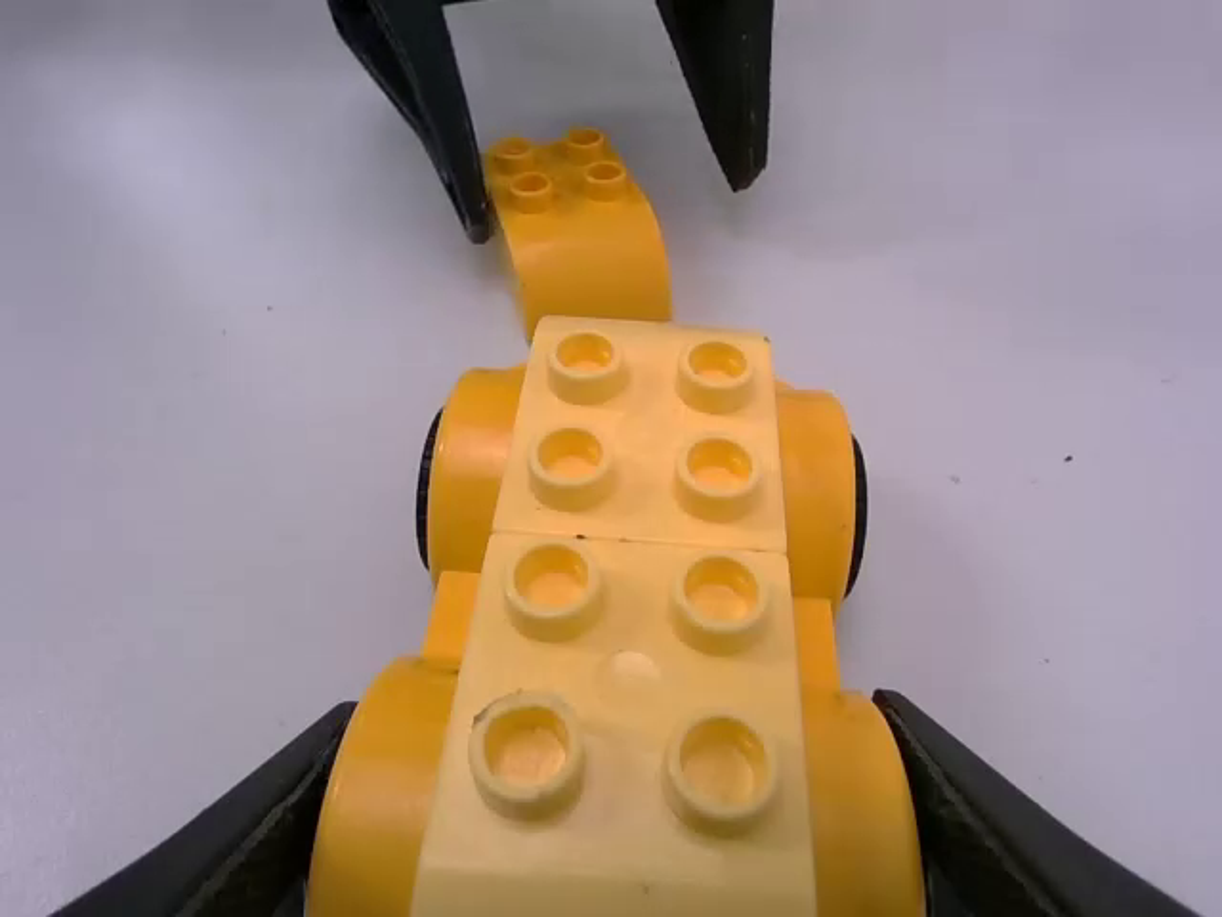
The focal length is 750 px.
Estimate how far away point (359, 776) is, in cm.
6.8
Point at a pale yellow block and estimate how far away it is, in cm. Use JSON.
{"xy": [646, 421], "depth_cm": 8.7}
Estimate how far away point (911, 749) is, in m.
0.077
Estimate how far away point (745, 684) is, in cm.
6.8
